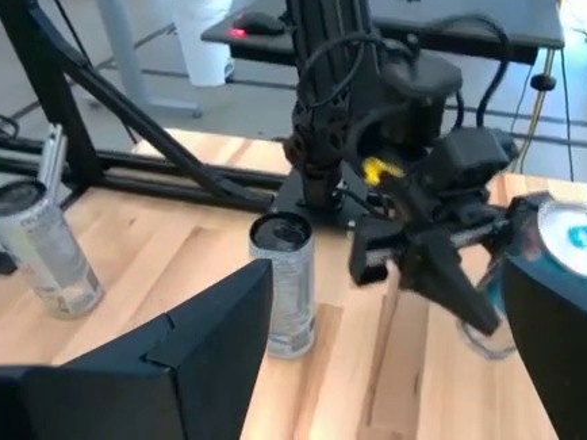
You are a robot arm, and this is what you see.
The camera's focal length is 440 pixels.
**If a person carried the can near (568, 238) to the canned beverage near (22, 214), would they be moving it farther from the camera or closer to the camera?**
Farther.

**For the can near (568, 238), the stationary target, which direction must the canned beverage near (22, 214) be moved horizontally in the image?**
Right.

